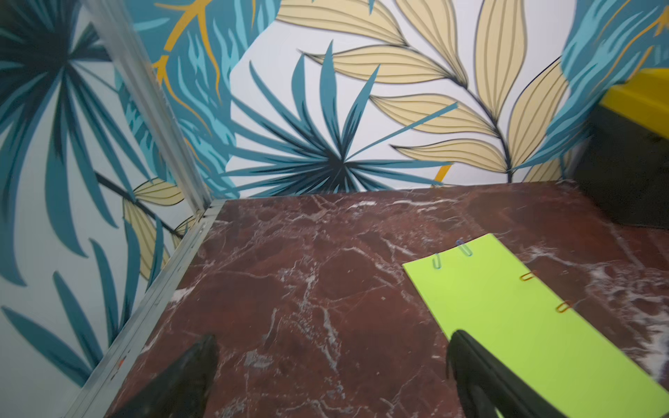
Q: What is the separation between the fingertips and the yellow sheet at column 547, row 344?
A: 28.6 centimetres
